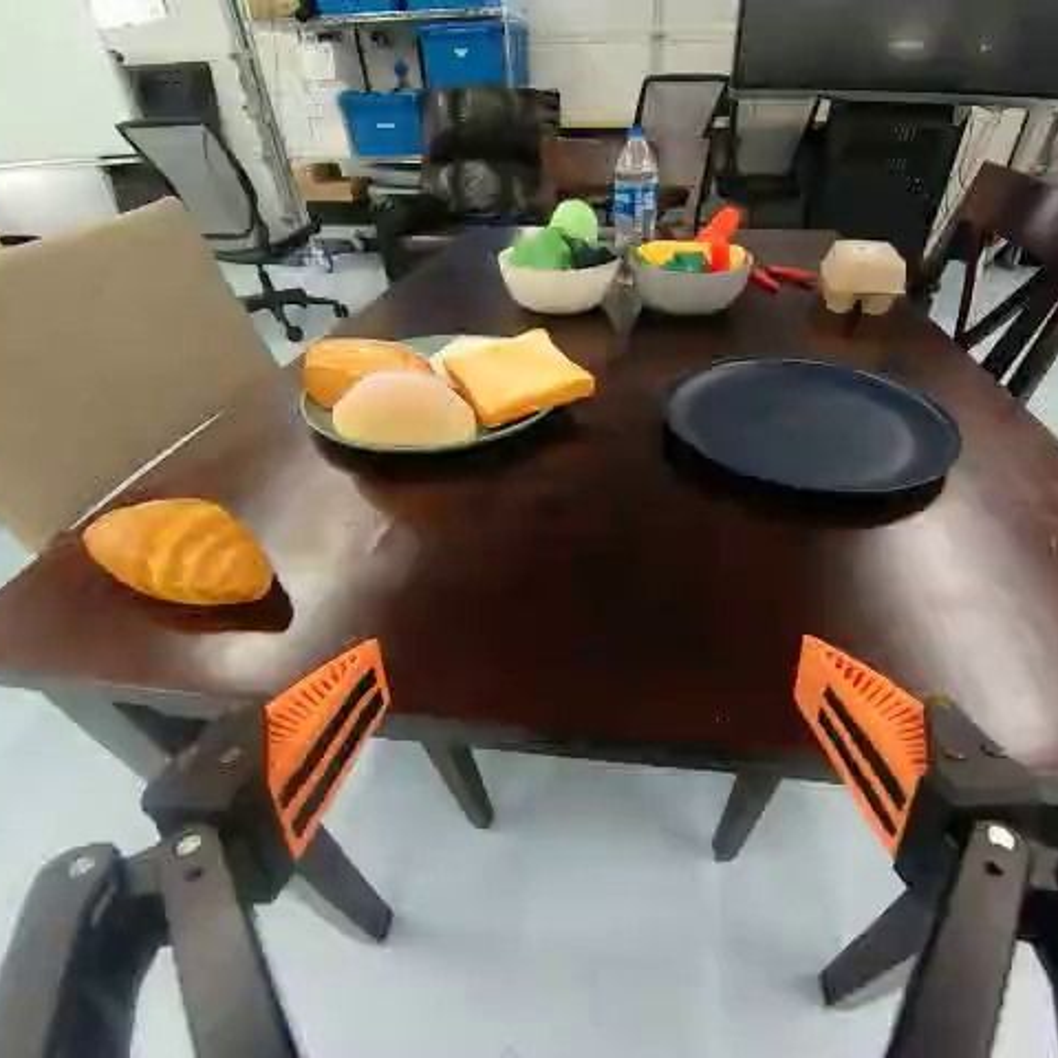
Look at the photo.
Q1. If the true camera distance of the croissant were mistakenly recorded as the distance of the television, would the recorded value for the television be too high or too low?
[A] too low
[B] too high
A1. [A]

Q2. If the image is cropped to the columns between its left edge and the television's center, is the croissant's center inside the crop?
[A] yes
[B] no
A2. [A]

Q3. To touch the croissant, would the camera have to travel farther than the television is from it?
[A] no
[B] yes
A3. [A]

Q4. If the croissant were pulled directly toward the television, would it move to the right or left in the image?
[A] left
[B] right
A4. [B]

